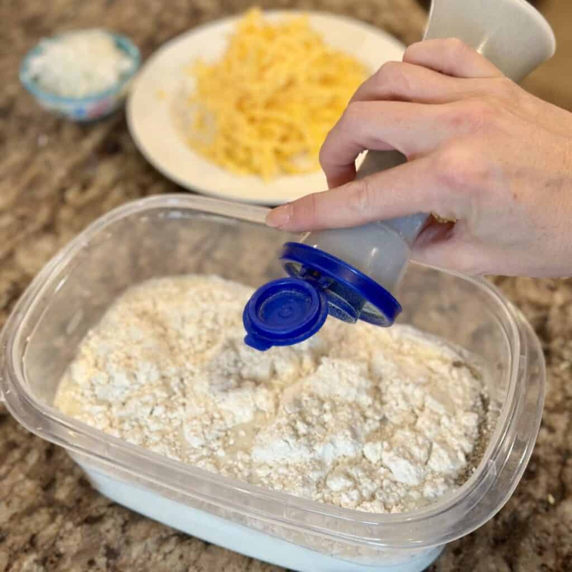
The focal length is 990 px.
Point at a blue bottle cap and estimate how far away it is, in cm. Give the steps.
Position in the image: (313, 299)
Edge pixels: (243, 312), (384, 288)
Size in pixels = sqrt((384 - 243)^2 + (312 - 288)^2) = 143 px
Physical size ≈ 6.9 cm
Depth = focal length * physical size / size in pixels = 990 * 6.9 / 143 = 47.8 cm
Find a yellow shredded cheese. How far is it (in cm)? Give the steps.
Position in the image: (270, 98)
Edge pixels: (205, 156), (330, 48)
Size in pixels = sqrt((330 - 205)^2 + (156 - 48)^2) = 165 px
Physical size ≈ 11.9 cm
Depth = focal length * physical size / size in pixels = 990 * 11.9 / 165 = 71.4 cm
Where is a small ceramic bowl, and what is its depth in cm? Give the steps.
Position in the image: (87, 102)
Edge pixels: (33, 95), (133, 78)
Size in pixels = sqrt((133 - 33)^2 + (95 - 78)^2) = 101 px
Physical size ≈ 7.3 cm
Depth = focal length * physical size / size in pixels = 990 * 7.3 / 101 = 71.6 cm
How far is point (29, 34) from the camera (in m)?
0.83
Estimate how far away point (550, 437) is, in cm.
55.7
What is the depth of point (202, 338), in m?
0.56
